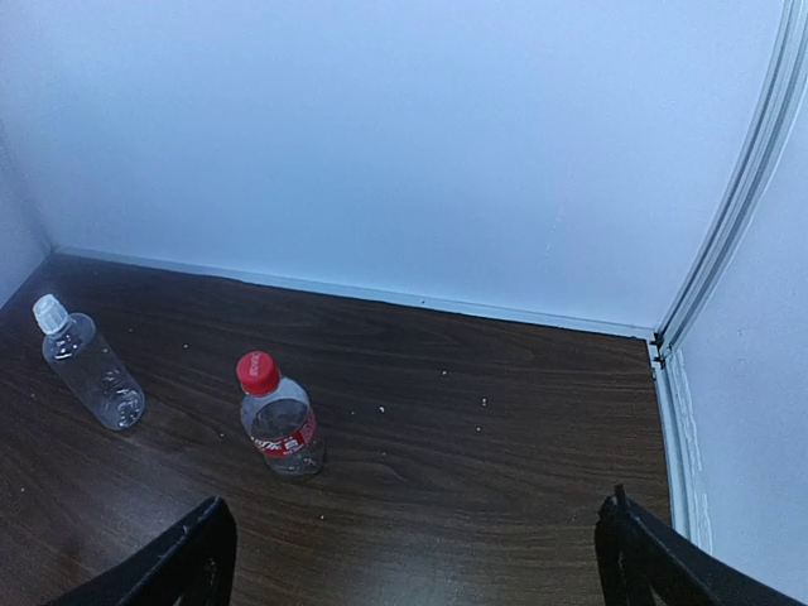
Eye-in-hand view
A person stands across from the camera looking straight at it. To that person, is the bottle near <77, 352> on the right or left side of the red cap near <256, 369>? right
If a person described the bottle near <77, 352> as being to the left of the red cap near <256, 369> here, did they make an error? no
